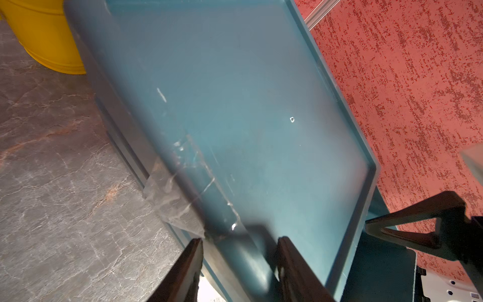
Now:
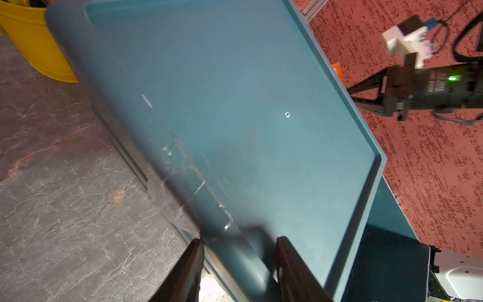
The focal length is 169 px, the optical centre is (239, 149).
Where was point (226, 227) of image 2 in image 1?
[233, 226]
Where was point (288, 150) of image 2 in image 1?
[292, 153]
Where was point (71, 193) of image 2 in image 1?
[62, 187]
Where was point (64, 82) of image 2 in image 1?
[61, 72]
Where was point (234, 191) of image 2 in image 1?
[242, 189]
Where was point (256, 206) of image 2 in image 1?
[263, 206]
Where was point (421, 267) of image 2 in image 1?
[409, 272]
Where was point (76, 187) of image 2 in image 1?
[67, 182]
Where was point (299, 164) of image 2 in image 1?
[302, 167]
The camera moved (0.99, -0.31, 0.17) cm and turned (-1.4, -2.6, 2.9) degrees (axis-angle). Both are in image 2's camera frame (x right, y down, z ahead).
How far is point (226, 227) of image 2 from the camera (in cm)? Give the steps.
In image 1: (233, 226)
Lens distortion: small, but non-square pixels can throw off triangulation
Estimated depth ≈ 8.1 cm
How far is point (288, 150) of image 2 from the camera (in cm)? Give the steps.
In image 1: (292, 153)
Lens distortion: small
With the camera's turn undone = (292, 153) rotated by (1.4, 2.6, -2.9) degrees = (301, 146)
Shift in x = 301 − 288 = 13 px
Pixels from centre = 301 − 239 = 62 px
Depth = (focal length × move right − pixels from centre × move ahead) ÷ shift = (169 × 0.99 − 62 × 0.17) ÷ 13 = (167.31 − 10.54) ÷ 13 = 156.77 ÷ 13 = 12.1 cm
